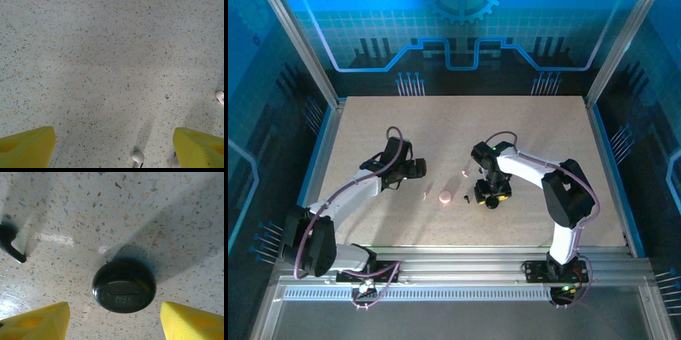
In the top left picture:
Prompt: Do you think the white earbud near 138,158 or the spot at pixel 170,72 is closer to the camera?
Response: the white earbud near 138,158

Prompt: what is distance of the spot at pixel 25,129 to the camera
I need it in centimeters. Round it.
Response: 18 centimeters

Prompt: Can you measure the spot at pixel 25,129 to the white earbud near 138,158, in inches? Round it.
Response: 6 inches

